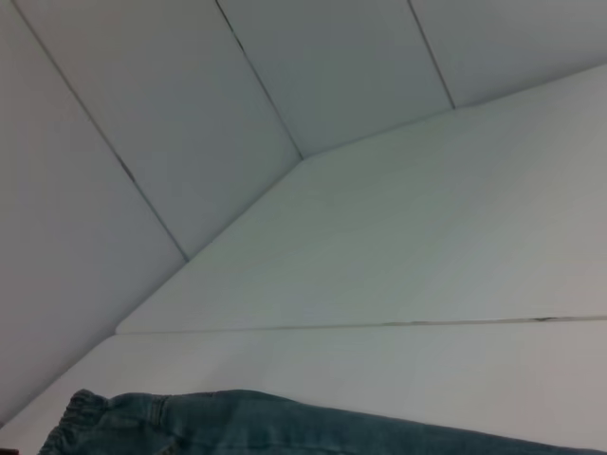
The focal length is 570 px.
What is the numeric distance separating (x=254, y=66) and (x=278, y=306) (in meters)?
0.679

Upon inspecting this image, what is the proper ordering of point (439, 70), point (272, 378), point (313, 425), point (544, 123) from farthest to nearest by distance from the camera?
point (439, 70)
point (544, 123)
point (272, 378)
point (313, 425)

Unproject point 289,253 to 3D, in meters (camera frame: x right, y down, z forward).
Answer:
(-0.029, 0.036, 0.832)

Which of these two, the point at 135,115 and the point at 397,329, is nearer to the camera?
the point at 397,329

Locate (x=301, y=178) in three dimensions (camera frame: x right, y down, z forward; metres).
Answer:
(-0.017, -0.103, 1.172)

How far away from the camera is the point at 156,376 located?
2.275 ft

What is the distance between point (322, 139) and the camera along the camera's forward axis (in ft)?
4.039

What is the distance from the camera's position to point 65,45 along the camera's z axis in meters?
0.932

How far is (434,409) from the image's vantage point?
15.89 inches

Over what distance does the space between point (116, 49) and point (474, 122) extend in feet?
2.024

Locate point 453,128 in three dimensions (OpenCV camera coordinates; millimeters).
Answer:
(239, -166, 955)

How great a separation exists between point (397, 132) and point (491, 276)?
0.633 meters

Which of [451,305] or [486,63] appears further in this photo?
[486,63]

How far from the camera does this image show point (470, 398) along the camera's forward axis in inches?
15.57

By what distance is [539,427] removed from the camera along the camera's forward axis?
0.347m

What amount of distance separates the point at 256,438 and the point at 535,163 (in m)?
0.453

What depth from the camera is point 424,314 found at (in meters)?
0.516

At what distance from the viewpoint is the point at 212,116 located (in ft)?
3.717

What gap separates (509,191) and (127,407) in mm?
469

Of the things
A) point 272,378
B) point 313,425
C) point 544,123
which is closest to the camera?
point 313,425

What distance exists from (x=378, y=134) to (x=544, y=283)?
72.7 centimetres

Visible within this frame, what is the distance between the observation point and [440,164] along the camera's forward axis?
83.9cm

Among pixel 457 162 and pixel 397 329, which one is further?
pixel 457 162
